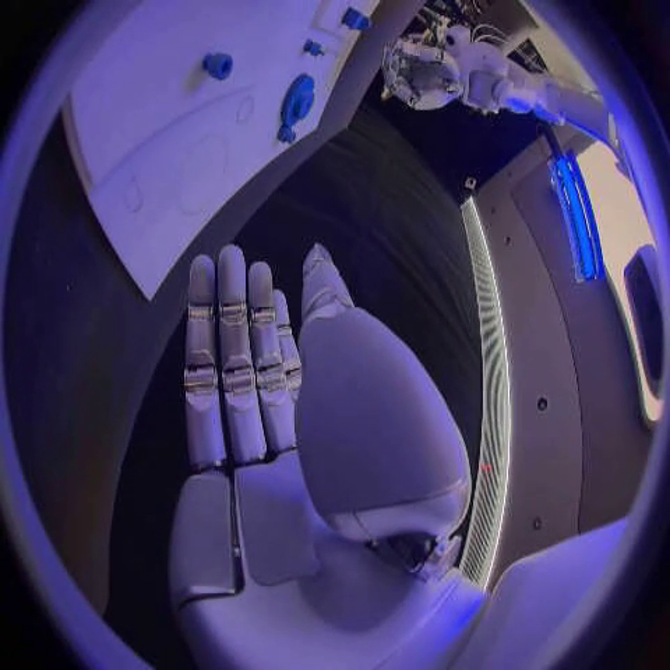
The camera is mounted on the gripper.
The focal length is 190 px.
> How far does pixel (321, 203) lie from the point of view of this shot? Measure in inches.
It's roughly 35.5 inches from the lens.
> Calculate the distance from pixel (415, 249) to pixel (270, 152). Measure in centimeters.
Looks like 120.9 centimeters.
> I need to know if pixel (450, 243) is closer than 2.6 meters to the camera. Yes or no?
Yes.
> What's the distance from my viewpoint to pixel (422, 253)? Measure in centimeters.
It's 120.4 centimeters away.
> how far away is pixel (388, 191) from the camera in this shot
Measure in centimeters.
Roughly 120.8 centimeters.
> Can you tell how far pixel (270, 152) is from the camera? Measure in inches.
It's about 7.9 inches away.
